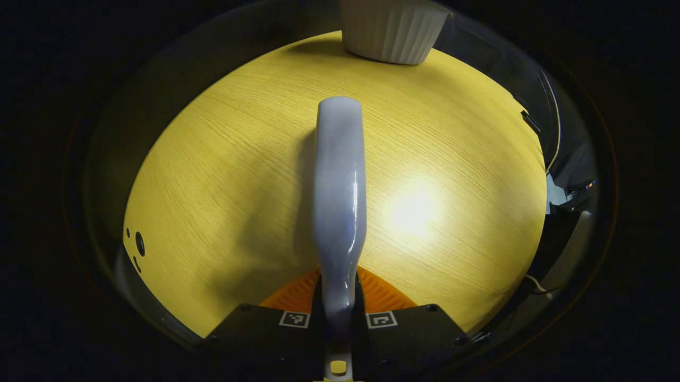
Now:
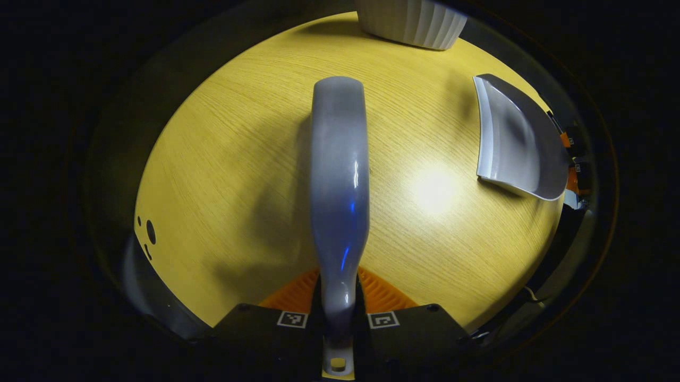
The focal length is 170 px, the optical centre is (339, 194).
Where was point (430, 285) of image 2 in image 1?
[433, 282]
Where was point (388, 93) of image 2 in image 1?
[373, 109]
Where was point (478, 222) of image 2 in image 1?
[467, 217]
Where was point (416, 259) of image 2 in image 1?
[415, 257]
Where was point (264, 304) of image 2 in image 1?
on the gripper
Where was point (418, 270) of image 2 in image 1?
[419, 268]
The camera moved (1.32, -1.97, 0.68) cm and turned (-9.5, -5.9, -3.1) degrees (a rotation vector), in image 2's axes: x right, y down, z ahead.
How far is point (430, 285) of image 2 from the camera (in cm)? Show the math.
In image 1: (433, 282)
Lens distortion: too large to triangulate
Estimated depth ≈ 13.4 cm
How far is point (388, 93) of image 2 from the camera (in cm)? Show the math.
In image 1: (373, 109)
Lens distortion: too large to triangulate
Estimated depth ≈ 14.5 cm
